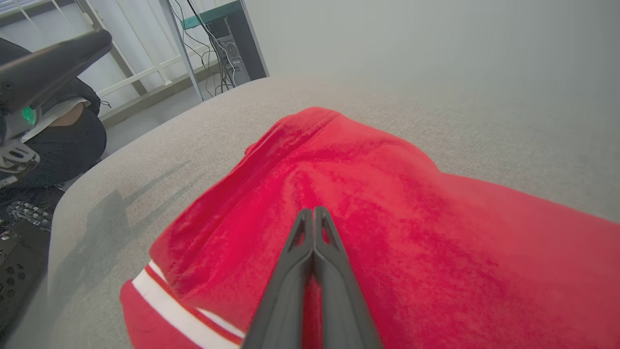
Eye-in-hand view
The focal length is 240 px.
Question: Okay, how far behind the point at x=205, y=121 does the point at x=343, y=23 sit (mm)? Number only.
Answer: 257

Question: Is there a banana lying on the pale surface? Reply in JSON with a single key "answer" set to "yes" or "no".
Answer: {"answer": "no"}

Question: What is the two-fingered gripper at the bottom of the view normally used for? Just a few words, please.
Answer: grasping and holding objects

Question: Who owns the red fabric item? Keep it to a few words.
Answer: can't tell from the photo

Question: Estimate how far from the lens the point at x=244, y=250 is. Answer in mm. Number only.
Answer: 117

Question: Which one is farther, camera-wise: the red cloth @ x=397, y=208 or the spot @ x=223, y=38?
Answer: spot @ x=223, y=38

